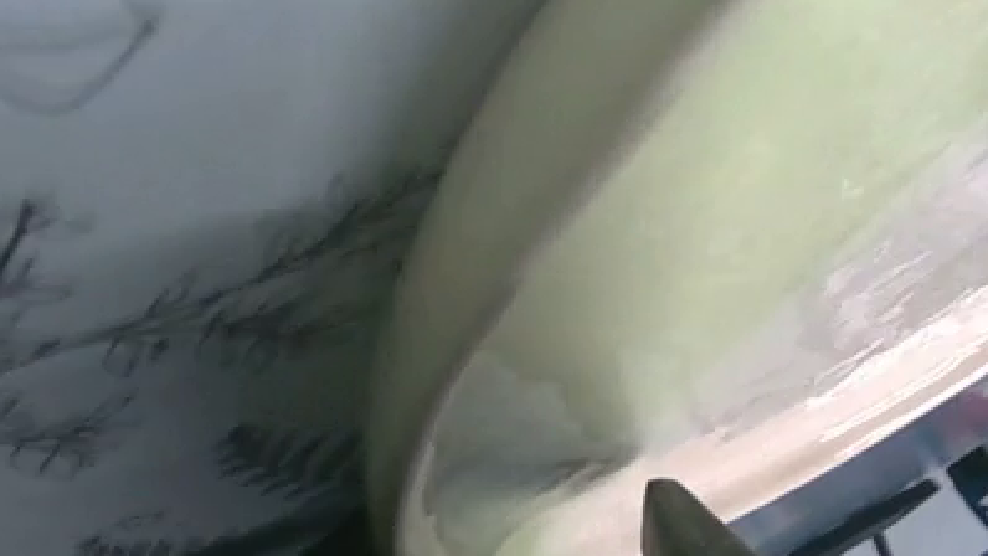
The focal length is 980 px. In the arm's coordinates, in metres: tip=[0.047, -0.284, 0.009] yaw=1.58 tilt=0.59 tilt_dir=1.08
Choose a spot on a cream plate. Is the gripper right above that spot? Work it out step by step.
Cream plate: pixel (912, 55)
Going straight down, the gripper lands at: (527, 494)
Gap right in the picture: about 0.038 m
Gap up in the picture: about 0.079 m
Picture right, in the arm's axes = (cos(yaw), sin(yaw)) = (cos(1.58), sin(1.58)) = (-0.009, 1.000)
Picture up, in the arm's axes = (-sin(yaw), cos(yaw)) = (-1.000, -0.009)
Move = gap right * picture right + gap up * picture up = 0.038 * (-0.009, 1.000) + 0.079 * (-1.000, -0.009) = (-0.079, 0.037) m
Target = tip + move = (0.047, -0.284) + (-0.079, 0.037) = (-0.032, -0.247) m
Length of the move = sqrt((-0.079)^2 + 0.037^2) = 0.087 m
Lined up (within 0.02 m)? 0.087 >= 0.02, so no
